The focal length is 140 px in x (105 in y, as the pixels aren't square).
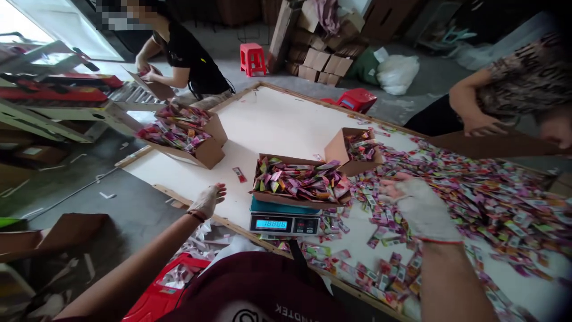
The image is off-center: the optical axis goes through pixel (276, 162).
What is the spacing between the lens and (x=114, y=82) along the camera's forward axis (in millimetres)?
1046

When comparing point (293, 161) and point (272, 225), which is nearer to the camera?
point (293, 161)

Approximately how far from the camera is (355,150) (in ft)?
2.13

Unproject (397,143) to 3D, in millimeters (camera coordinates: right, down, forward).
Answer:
(816, -168, 948)

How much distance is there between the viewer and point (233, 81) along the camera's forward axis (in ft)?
6.83

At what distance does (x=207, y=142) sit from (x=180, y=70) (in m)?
0.68

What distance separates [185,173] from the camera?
675 millimetres

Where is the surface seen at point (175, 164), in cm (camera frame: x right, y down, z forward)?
(-50.0, 1.9, 69.1)

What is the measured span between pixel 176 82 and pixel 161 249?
111.6cm

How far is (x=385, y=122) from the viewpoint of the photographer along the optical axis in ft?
3.38

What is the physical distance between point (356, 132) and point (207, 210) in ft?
2.42

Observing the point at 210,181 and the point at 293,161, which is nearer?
the point at 293,161

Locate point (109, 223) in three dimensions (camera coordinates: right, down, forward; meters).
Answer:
(-1.467, 0.719, 1.224)

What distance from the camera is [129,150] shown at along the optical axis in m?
1.53

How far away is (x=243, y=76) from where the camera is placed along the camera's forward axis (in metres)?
2.26

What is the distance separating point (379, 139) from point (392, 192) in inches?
34.38

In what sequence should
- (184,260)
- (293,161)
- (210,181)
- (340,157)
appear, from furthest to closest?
(184,260)
(210,181)
(340,157)
(293,161)

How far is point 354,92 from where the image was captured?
57.05 inches

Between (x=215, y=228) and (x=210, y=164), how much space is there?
857 mm

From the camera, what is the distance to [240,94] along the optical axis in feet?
3.45

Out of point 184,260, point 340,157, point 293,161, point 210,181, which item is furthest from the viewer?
point 184,260

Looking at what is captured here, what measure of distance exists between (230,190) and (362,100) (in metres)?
1.62
